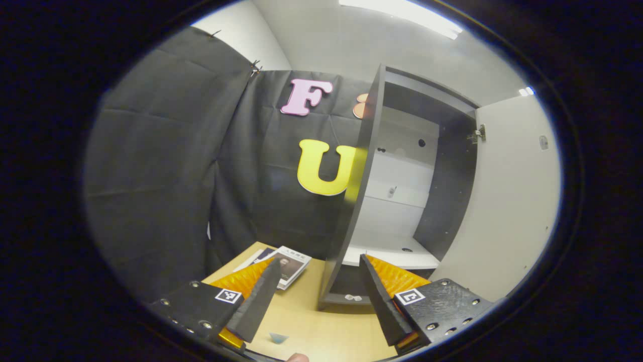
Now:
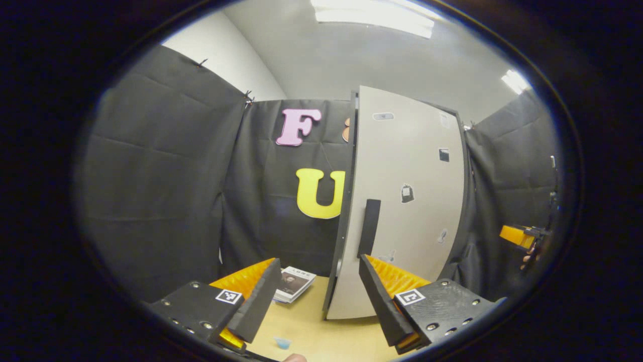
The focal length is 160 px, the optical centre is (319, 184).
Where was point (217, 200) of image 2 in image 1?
[210, 170]
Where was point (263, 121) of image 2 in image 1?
[269, 89]
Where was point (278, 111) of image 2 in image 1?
[286, 80]
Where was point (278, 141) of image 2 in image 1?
[283, 109]
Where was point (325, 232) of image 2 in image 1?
[325, 209]
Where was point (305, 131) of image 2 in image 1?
[313, 102]
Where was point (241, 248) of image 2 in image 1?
[232, 223]
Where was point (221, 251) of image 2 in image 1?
[210, 226]
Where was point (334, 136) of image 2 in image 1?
[344, 110]
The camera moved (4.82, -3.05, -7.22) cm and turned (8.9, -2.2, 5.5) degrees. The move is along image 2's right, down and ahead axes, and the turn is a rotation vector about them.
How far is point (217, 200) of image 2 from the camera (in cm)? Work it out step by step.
Match in image 1: (210, 170)
Lens distortion: too large to triangulate
Estimated depth ≈ 92.2 cm
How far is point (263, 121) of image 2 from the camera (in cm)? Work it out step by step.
Match in image 1: (269, 89)
Lens distortion: too large to triangulate
Estimated depth ≈ 105.5 cm
